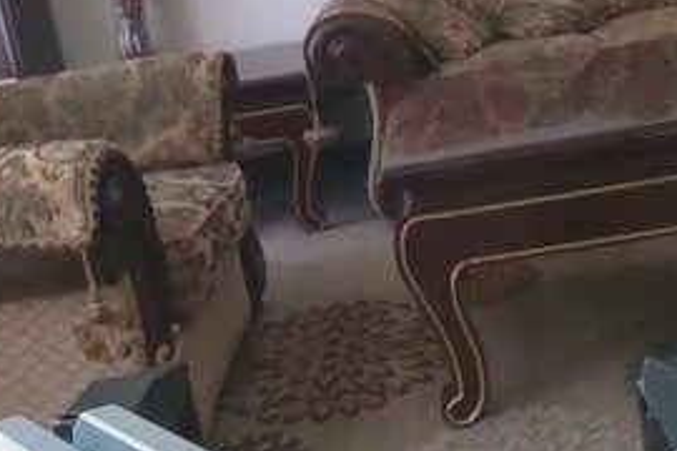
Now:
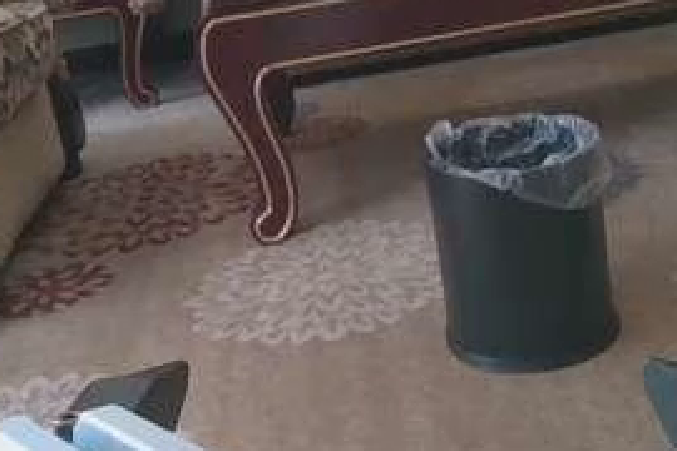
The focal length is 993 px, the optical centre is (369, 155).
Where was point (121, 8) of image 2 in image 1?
[296, 140]
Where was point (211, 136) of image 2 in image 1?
[383, 277]
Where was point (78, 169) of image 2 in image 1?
[261, 312]
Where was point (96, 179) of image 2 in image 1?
[278, 324]
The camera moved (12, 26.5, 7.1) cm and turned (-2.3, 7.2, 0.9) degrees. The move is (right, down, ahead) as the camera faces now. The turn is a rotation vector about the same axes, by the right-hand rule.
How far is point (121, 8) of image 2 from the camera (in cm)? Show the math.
Match in image 1: (296, 140)
Lens distortion: small
With the camera's turn undone = (296, 140) rotated by (2.3, -7.2, -0.9) degrees = (168, 102)
Shift in y = 102 - 8 = 94 px
Pixels from centre = 102 - 155 = -53 px
Depth = (focal length * move down - pixels from centre * move ahead) / shift = (993 * 26.5 - (-53) * 7.1) / 94 = (26314.5 - (-376.3)) / 94 = 26690.8 / 94 = 283.9 cm
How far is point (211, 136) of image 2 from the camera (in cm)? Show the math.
Match in image 1: (383, 277)
Lens distortion: small
With the camera's turn undone = (383, 277) rotated by (2.3, -7.2, -0.9) degrees = (260, 238)
Shift in y = 238 - 136 = 102 px
Pixels from centre = 238 - 155 = 83 px
Depth = (focal length * move down - pixels from centre * move ahead) / shift = (993 * 26.5 - 83 * 7.1) / 102 = (26314.5 - 589.3) / 102 = 25725.2 / 102 = 252.2 cm
